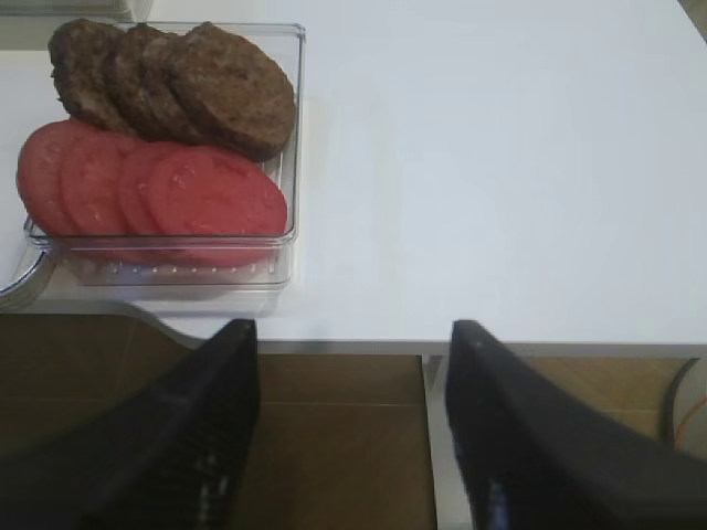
Question: Gripper-to-red tomato slice at (45, 148) alignment offset, please. A rough figure will do.
Answer: Left 6 inches / up 1 inch

Question: After going 10 inches forward, am I still short of the red tomato slice at (45, 148)? Yes or no?
Answer: No

